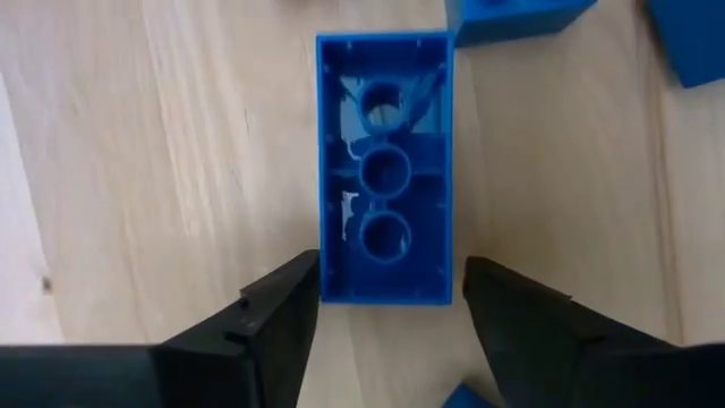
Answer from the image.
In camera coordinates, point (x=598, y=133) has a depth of 4 inches.
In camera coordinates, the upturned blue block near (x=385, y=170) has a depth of 4 inches.
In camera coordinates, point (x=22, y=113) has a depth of 5 inches.
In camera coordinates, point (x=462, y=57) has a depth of 4 inches.
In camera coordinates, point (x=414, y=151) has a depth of 4 inches.
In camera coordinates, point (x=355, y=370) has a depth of 5 inches.
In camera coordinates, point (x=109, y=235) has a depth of 5 inches.
